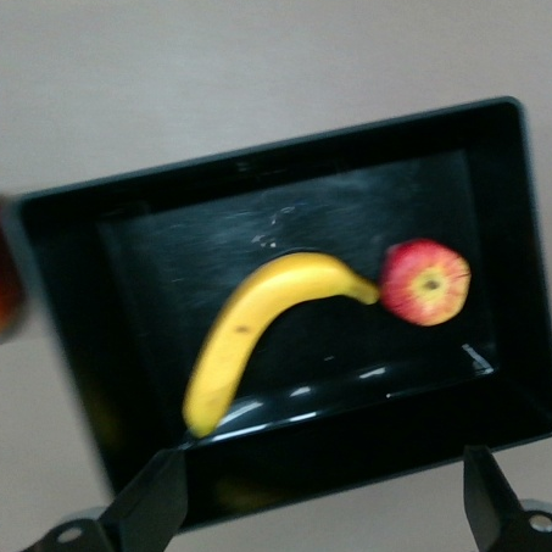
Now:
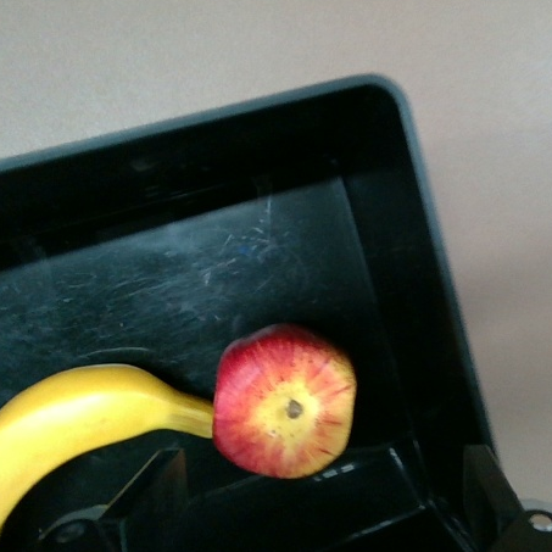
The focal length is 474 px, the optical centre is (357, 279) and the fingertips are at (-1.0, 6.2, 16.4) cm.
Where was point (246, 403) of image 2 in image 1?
[408, 277]
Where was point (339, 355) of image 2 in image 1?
[461, 256]
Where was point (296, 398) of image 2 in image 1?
[435, 278]
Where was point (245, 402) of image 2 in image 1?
[408, 276]
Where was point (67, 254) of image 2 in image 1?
[291, 184]
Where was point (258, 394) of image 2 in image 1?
[415, 272]
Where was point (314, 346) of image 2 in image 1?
[447, 249]
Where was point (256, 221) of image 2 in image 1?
[407, 172]
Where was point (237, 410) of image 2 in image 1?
[403, 279]
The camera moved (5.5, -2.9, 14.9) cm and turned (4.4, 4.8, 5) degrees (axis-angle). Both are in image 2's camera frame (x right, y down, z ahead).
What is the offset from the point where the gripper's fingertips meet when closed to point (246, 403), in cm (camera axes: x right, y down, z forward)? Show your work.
Match in image 1: (408, 277)
Lens distortion: small
Without the rotation = (408, 277) rotated by (-4.4, -4.8, -5) degrees = (369, 311)
Parallax in x = 369 - 246 = 123 px
Pixels from centre = 369 - 357 = 12 px
Depth = (focal length × move right - pixels from centre × move ahead) / parallax = (474 × 5.5 - 12 × 14.9) / 123 = (2607 - 178.8) / 123 = 2428.2 / 123 = 19.7 cm
Right of the camera = (x - centre x) × depth / focal length = (246 - 357) × 19.7 / 474 = -4.6 cm
Down from the camera = (y - centre y) × depth / focal length = (403 - 279) × 19.7 / 474 = 5.2 cm
From the fingertips = (right, down, depth) - fingertips = (-4.6, 5.2, 19.7) - (-1.0, 6.2, 16.4) = (-3.6, -1.0, 3.3) cm
Between the fingers? no
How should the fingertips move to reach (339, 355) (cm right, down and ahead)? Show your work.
Match in image 1: (461, 256)
Lens distortion: small
Without the rotation = (461, 256) rotated by (-4.4, -4.8, -5) degrees = (419, 285)
Parallax in x = 419 - 339 = 80 px
Pixels from centre = 419 - 357 = 62 px
Depth = (focal length × move right - pixels from centre × move ahead) / parallax = (474 × 5.5 - 62 × 14.9) / 80 = (2607 - 923.8) / 80 = 1683.2 / 80 = 21.0 cm
Right of the camera = (x - centre x) × depth / focal length = (339 - 357) × 21.0 / 474 = -0.8 cm
Down from the camera = (y - centre y) × depth / focal length = (355 - 279) × 21.0 / 474 = 3.4 cm
From the fingertips = (right, down, depth) - fingertips = (-0.8, 3.4, 21.0) - (-1.0, 6.2, 16.4) = (0.2, -2.8, 4.6) cm
Between the fingers? no
